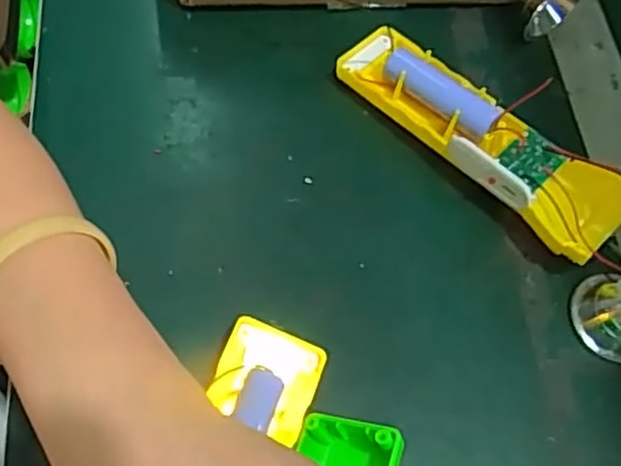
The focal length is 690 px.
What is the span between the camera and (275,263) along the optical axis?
33.7cm

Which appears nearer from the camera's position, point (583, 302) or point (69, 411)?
point (69, 411)

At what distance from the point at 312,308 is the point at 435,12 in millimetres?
209

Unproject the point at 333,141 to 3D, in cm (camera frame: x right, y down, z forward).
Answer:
(1.2, -4.9, 37.1)

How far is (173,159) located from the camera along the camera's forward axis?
35.5 centimetres

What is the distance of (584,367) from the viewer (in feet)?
1.08

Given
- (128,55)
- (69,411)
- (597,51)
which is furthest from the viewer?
(597,51)

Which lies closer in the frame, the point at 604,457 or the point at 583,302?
the point at 604,457

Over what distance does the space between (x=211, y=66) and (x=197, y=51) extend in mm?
13

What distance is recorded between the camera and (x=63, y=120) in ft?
1.16

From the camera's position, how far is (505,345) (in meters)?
0.33

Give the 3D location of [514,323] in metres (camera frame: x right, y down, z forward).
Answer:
(0.098, 0.044, 0.336)

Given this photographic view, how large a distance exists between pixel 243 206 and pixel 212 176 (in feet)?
0.08

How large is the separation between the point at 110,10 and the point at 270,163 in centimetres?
13.9

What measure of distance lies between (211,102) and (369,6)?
0.12 m

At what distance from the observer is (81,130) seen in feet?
1.16

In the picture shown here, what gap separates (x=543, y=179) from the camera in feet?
1.13

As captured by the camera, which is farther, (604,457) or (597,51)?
(597,51)

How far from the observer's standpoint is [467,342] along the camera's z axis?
33.0 centimetres

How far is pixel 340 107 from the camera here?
0.38 m

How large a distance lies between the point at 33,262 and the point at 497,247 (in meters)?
0.23

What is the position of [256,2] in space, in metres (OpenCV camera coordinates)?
(-0.032, -0.134, 0.402)

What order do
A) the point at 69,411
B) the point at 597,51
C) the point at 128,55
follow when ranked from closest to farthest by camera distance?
the point at 69,411, the point at 128,55, the point at 597,51
